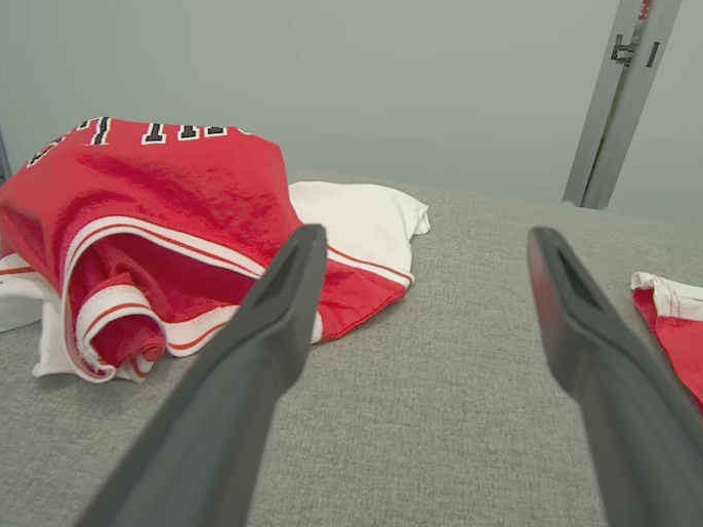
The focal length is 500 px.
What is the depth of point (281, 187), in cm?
30.9
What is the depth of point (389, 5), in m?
0.696
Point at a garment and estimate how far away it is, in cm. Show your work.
Pixel: (149, 214)
Edge pixels: (184, 355), (203, 126)
Size in the image = sqrt((203 - 184)^2 + (355 - 126)^2) = 230 px
Actual size: about 13.4 cm
Depth = focal length * actual size / size in the image = 500 * 13.4 / 230 = 29.1 cm
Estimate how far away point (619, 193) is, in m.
0.797
